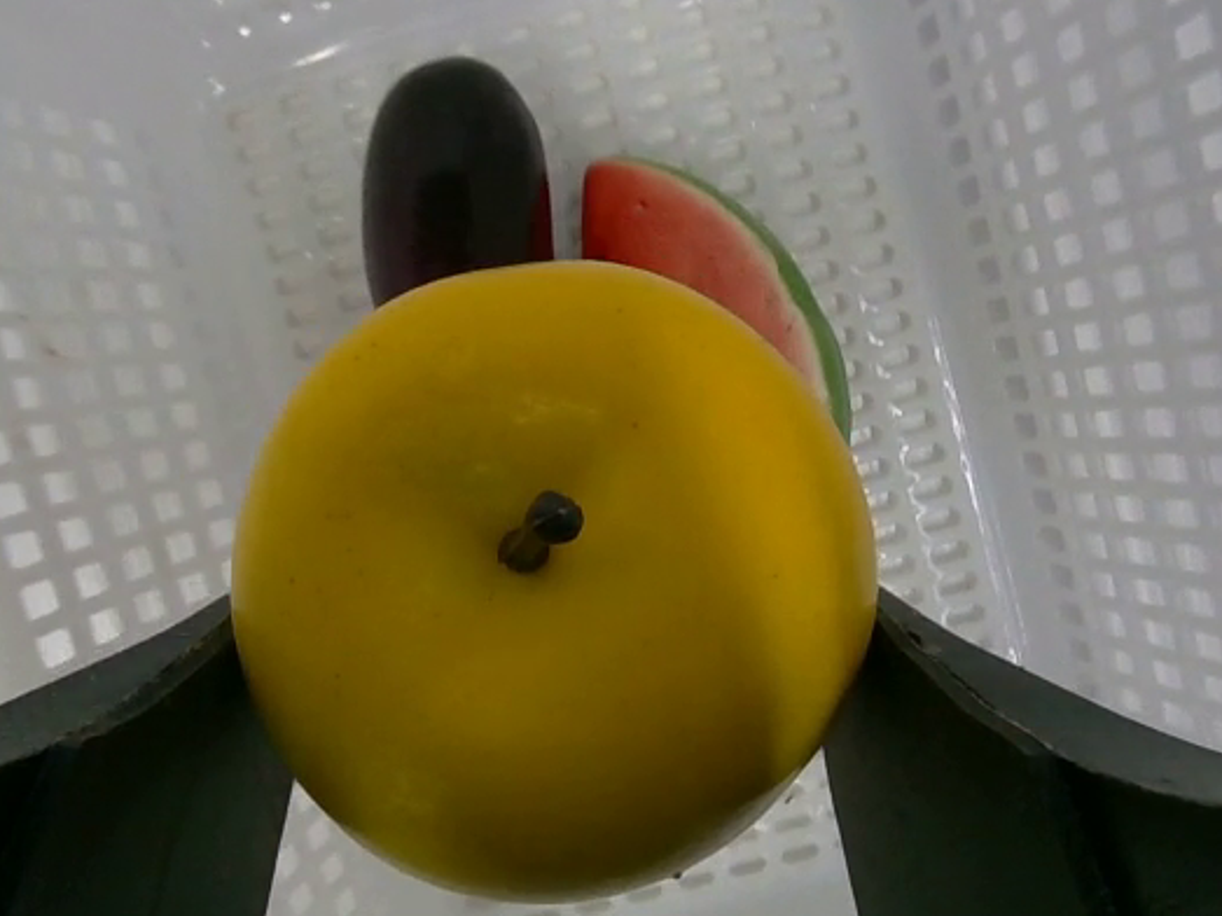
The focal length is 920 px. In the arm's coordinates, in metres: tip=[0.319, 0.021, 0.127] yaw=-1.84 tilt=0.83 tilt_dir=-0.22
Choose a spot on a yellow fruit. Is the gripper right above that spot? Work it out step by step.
Yellow fruit: pixel (564, 727)
Where the gripper would land: (563, 578)
Gap right in the image: about 0.004 m
Gap up in the image: about -0.005 m
Image right, in the arm's axes = (cos(yaw), sin(yaw)) = (cos(-1.84), sin(-1.84)) = (-0.266, -0.964)
Image up, in the arm's axes = (-sin(yaw), cos(yaw)) = (0.964, -0.266)
Move = gap right * image right + gap up * image up = 0.004 * (-0.266, -0.964) + (-0.005) * (0.964, -0.266) = (-0.006, -0.003) m
Goal = tip + move = (0.319, 0.021) + (-0.006, -0.003) = (0.313, 0.018) m
Distance to move = sqrt((-0.006)^2 + (-0.003)^2) = 0.007 m
Lined up (within 0.02 m)? 0.007 < 0.02, so yes
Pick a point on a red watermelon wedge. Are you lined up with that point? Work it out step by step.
Red watermelon wedge: pixel (657, 218)
Where the gripper would land: (563, 578)
Gap right in the image: about 0.019 m
Gap up in the image: about 0.076 m
Image right, in the arm's axes = (cos(yaw), sin(yaw)) = (cos(-1.84), sin(-1.84)) = (-0.266, -0.964)
Image up, in the arm's axes = (-sin(yaw), cos(yaw)) = (0.964, -0.266)
Move = gap right * image right + gap up * image up = 0.019 * (-0.266, -0.964) + 0.076 * (0.964, -0.266) = (0.068, -0.039) m
Goal = tip + move = (0.319, 0.021) + (0.068, -0.039) = (0.387, -0.018) m
Distance to move = sqrt(0.068^2 + (-0.039)^2) = 0.078 m
Lined up (within 0.02 m)? 0.078 >= 0.02, so no
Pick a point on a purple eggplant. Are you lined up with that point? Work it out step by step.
Purple eggplant: pixel (454, 167)
Where the gripper would land: (563, 578)
Gap right in the image: about -0.029 m
Gap up in the image: about 0.082 m
Image right, in the arm's axes = (cos(yaw), sin(yaw)) = (cos(-1.84), sin(-1.84)) = (-0.266, -0.964)
Image up, in the arm's axes = (-sin(yaw), cos(yaw)) = (0.964, -0.266)
Move = gap right * image right + gap up * image up = -0.029 * (-0.266, -0.964) + 0.082 * (0.964, -0.266) = (0.087, 0.006) m
Goal = tip + move = (0.319, 0.021) + (0.087, 0.006) = (0.406, 0.027) m
Distance to move = sqrt(0.087^2 + 0.006^2) = 0.087 m
Lined up (within 0.02 m)? 0.087 >= 0.02, so no
